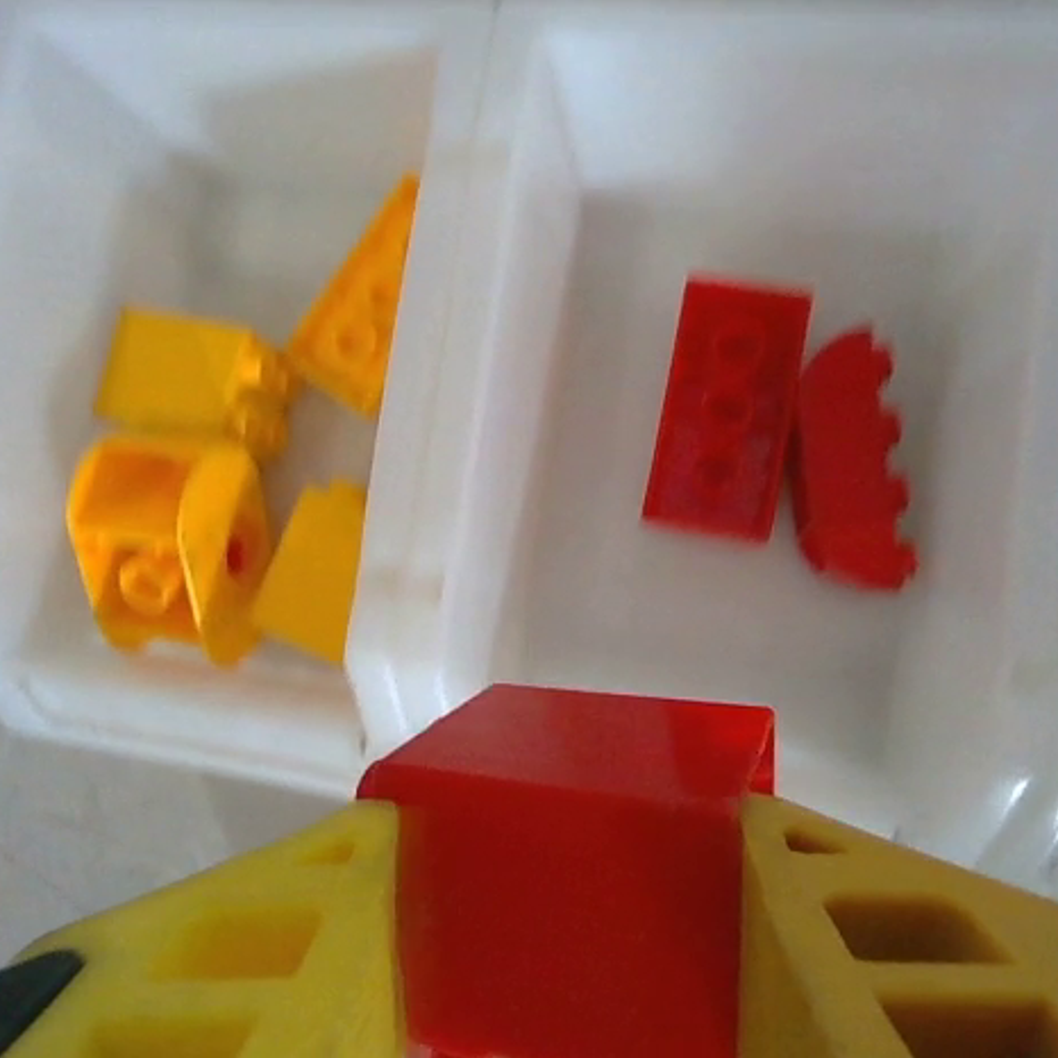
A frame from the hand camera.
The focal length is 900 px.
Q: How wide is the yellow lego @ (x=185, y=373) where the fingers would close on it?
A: ~1.2 in
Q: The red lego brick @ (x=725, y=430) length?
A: ~2.5 in
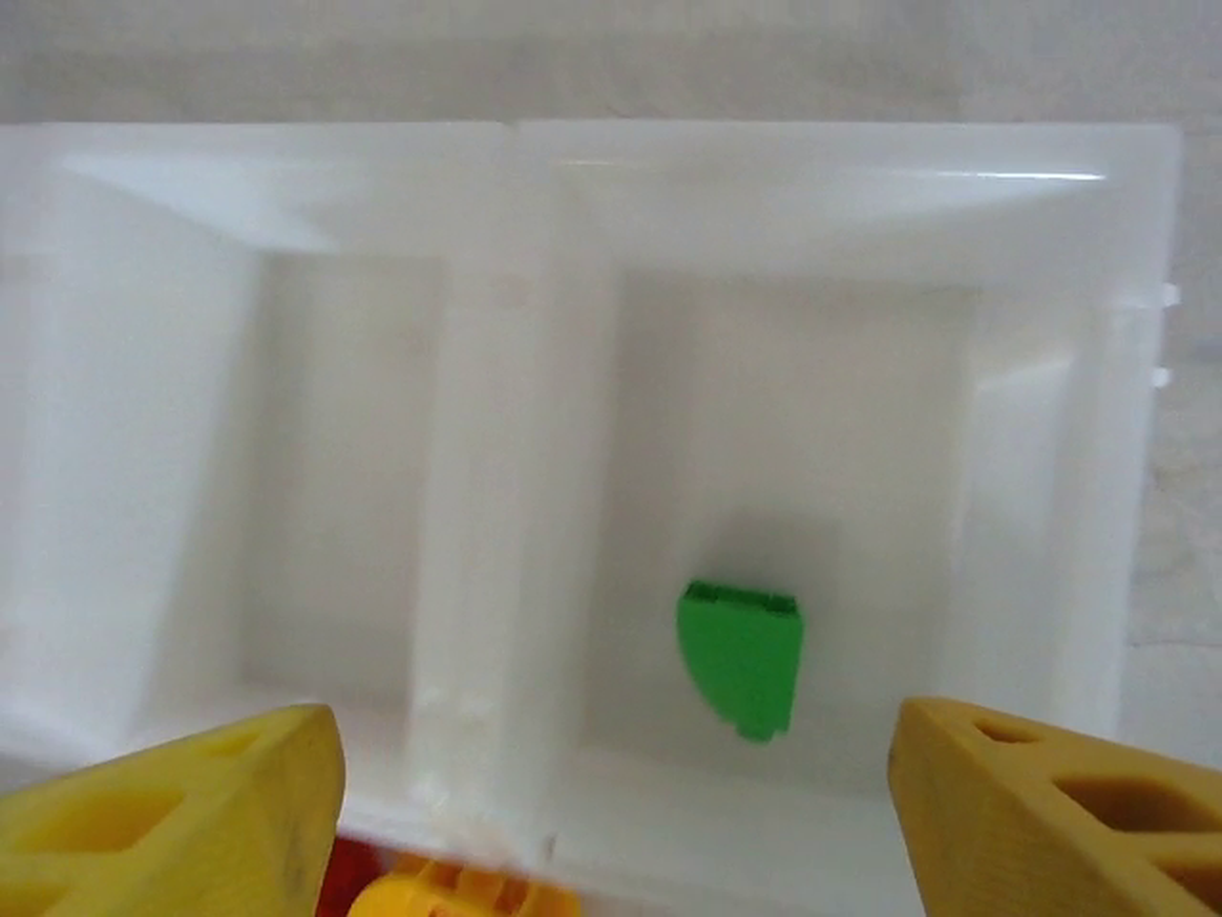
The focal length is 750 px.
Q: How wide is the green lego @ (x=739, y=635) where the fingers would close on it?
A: ~1.1 in
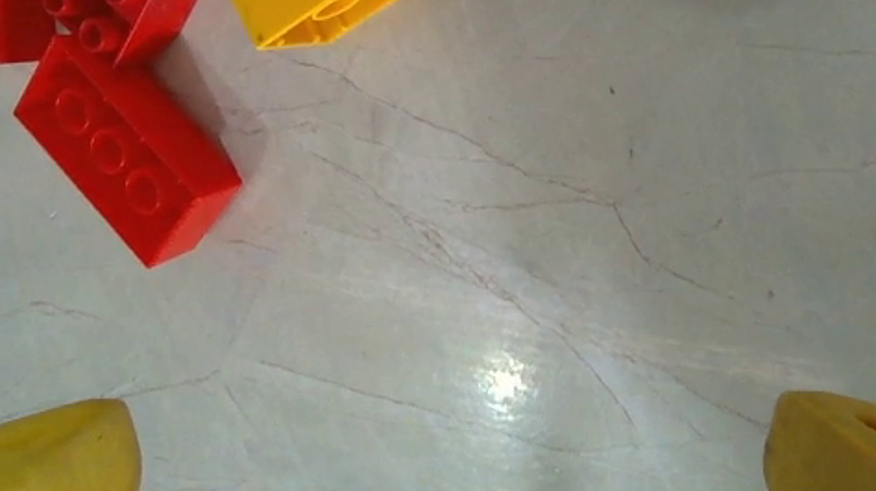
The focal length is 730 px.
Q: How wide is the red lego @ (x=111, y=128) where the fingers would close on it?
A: ~1.5 in
